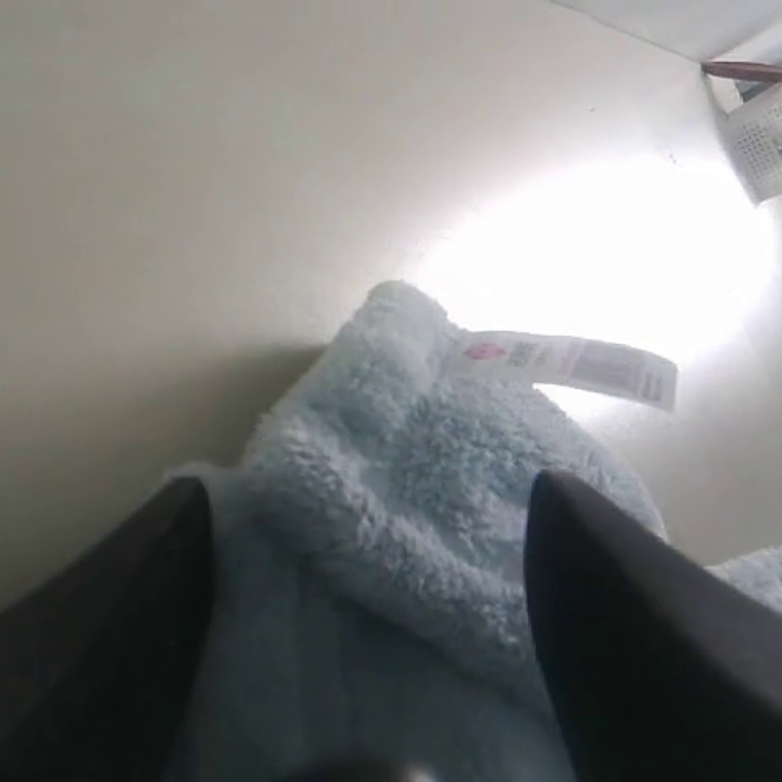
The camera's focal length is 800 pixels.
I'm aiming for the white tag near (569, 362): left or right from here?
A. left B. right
B.
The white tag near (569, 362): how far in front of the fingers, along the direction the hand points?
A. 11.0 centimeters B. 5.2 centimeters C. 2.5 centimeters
B.
